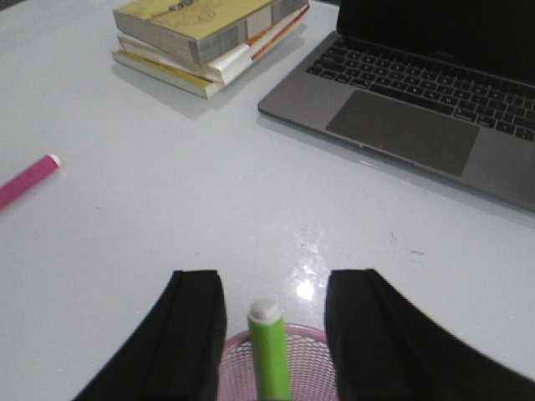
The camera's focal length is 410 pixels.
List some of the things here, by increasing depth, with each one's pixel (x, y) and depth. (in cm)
green marker: [266, 326], 16.4 cm
pink marker: [13, 189], 36.0 cm
book: [199, 32], 44.9 cm
book: [225, 68], 46.2 cm
gray laptop: [444, 88], 46.6 cm
book: [176, 76], 48.3 cm

